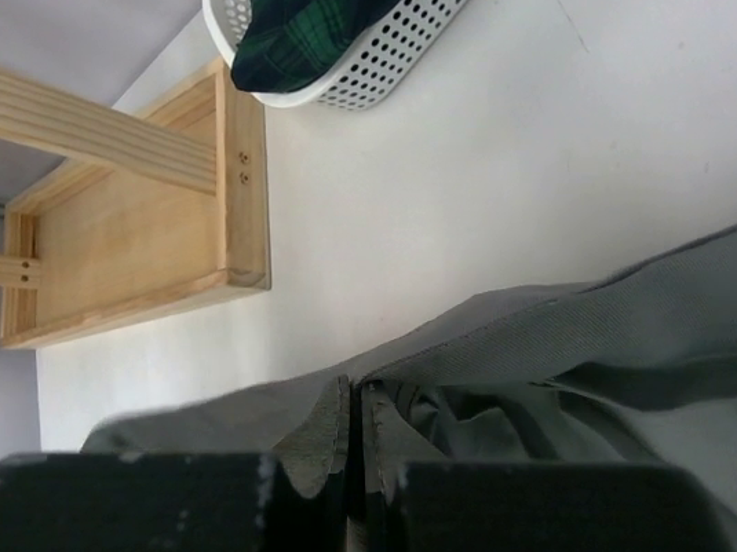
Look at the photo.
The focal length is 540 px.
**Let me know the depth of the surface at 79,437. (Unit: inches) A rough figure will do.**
29 in

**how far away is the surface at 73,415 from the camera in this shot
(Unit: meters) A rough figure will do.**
0.75 m

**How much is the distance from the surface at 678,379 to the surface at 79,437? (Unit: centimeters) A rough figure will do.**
75 cm

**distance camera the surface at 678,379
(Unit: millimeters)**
285 mm

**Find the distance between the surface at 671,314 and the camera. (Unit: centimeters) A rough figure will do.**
28 cm

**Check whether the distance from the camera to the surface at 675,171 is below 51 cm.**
yes

